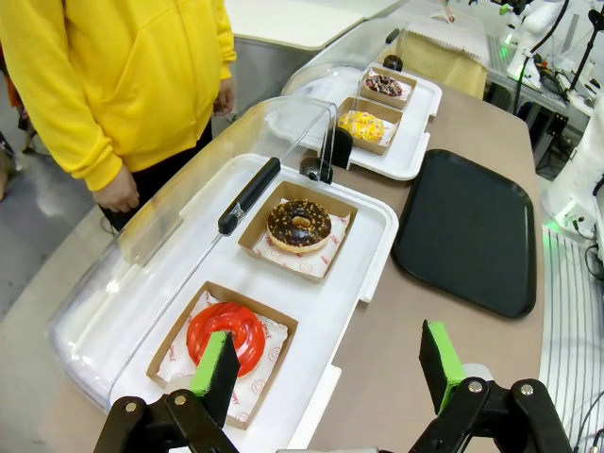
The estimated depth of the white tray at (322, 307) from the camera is 44.6 centimetres.
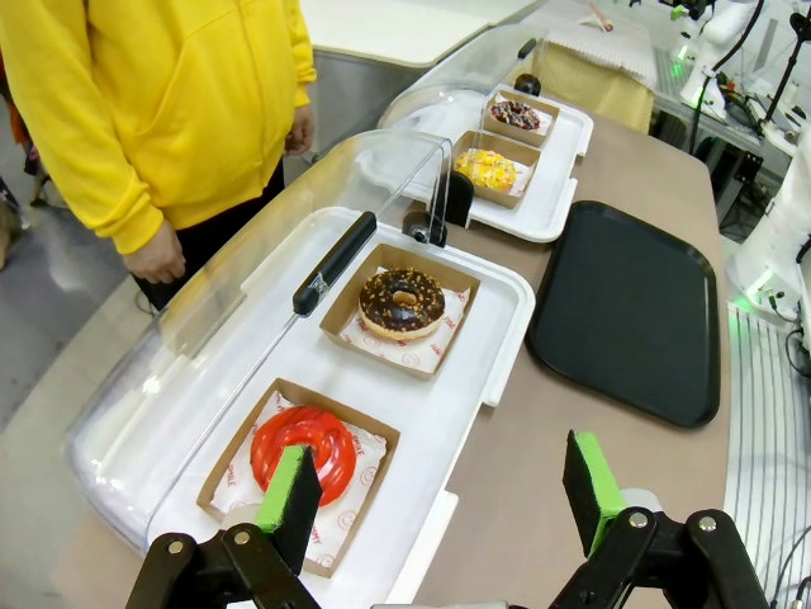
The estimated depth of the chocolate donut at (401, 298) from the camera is 49.9 centimetres.
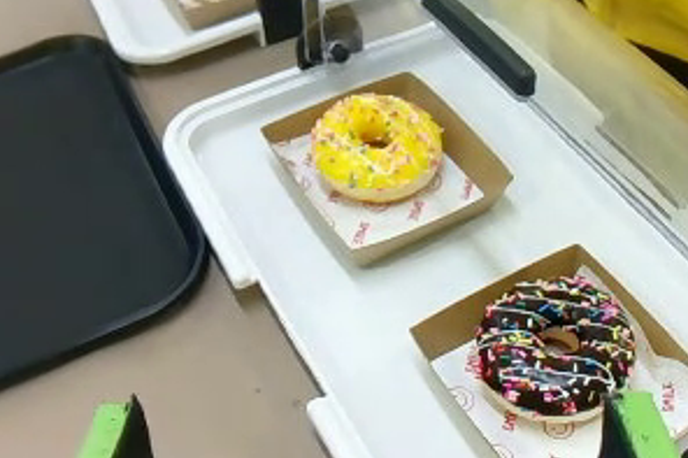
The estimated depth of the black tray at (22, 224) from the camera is 57.8 centimetres.
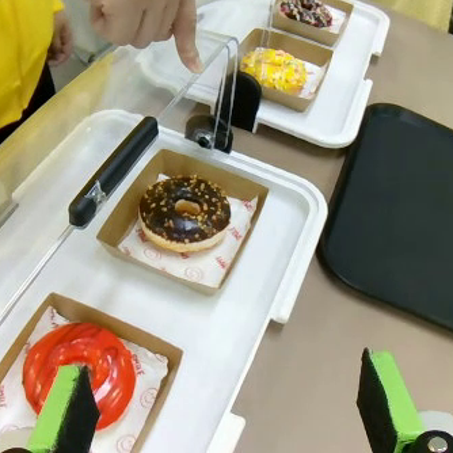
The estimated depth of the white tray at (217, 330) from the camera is 44.6 centimetres.
